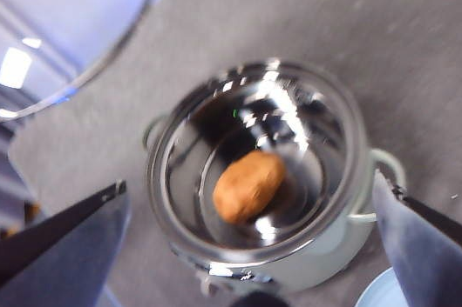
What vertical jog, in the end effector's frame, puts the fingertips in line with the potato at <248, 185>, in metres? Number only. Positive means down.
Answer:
0.149
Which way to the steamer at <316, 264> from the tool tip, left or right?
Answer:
right
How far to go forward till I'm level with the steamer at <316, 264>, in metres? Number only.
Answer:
0.182
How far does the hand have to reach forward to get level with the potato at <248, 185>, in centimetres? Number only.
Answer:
24.7
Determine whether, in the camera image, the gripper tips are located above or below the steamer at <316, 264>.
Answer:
above
